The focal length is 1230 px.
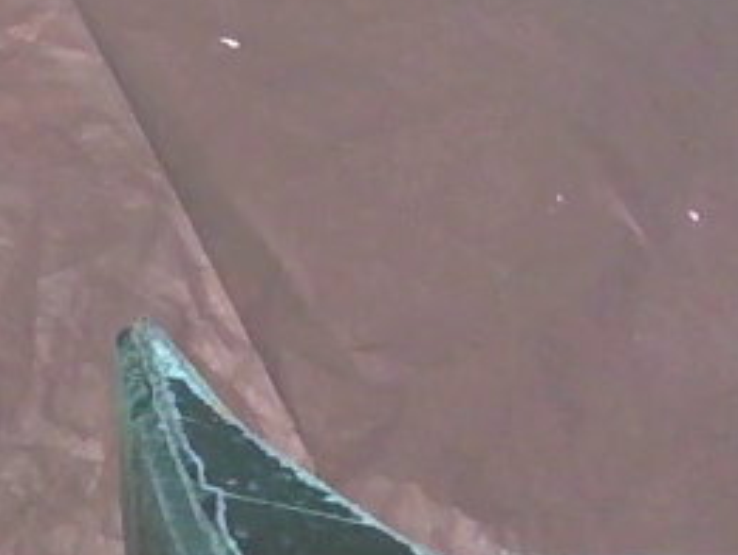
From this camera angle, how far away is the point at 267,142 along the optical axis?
35.1cm

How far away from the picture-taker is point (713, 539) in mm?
335

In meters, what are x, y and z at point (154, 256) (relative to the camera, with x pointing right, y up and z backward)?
(-0.059, 0.006, -0.331)

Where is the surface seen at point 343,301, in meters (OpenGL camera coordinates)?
(-0.008, -0.006, -0.339)

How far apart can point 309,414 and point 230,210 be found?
6.0cm

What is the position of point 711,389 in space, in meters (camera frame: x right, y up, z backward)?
(0.085, -0.028, -0.351)

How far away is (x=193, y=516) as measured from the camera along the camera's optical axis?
0.087 metres

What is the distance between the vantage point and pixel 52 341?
1.036ft

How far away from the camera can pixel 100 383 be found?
315 mm

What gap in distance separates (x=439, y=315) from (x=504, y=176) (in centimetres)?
4.7

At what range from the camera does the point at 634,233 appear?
0.365m

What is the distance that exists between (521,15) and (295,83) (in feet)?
0.241

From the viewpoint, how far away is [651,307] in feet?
1.172

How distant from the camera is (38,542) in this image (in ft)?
0.975

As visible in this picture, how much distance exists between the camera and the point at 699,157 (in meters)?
0.378

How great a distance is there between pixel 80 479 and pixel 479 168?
0.469 ft

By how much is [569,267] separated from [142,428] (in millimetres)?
257
